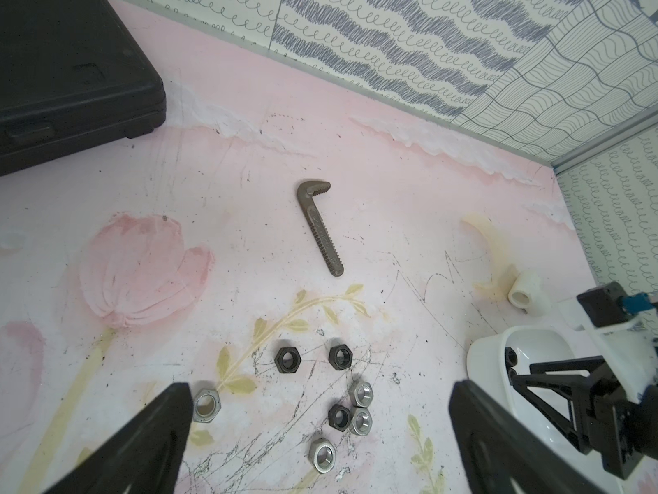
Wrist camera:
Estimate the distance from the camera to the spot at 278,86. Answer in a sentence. From the viewpoint of this photo, the spot at 278,86 is 459 millimetres away.
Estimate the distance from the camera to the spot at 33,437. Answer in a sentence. From the viewpoint of this photo, the spot at 33,437 is 219 millimetres away.
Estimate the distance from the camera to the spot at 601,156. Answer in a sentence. From the viewpoint of this photo, the spot at 601,156 is 738 millimetres away.
